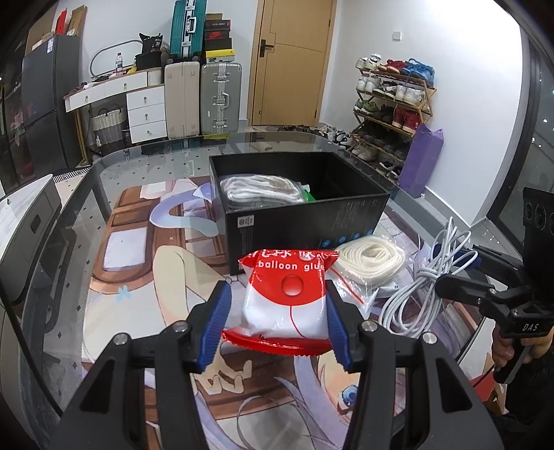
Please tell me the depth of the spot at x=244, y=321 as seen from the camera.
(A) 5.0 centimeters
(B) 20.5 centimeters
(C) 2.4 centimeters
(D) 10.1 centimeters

D

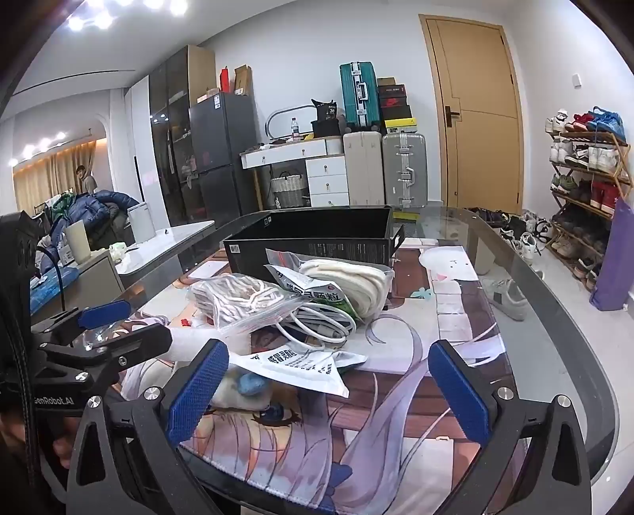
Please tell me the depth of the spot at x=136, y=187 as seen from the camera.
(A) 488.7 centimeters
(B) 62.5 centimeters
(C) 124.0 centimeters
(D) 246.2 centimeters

D

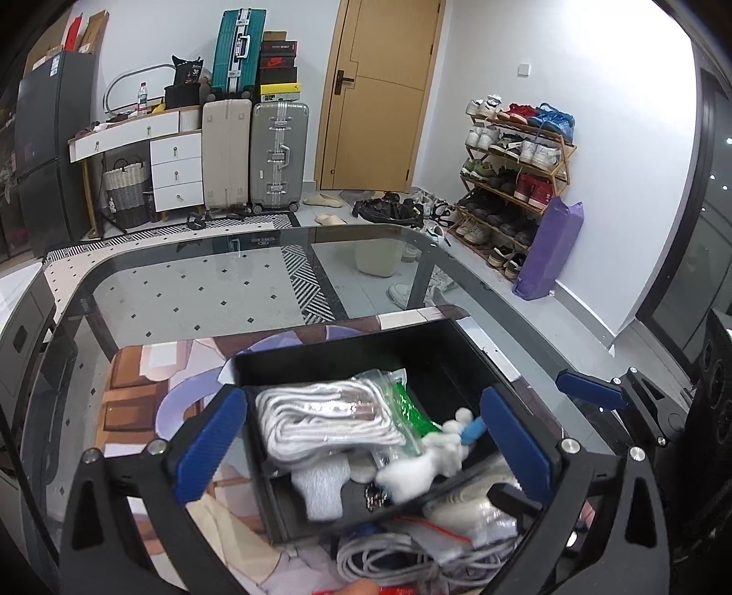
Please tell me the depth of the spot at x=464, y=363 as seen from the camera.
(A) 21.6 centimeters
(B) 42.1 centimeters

A

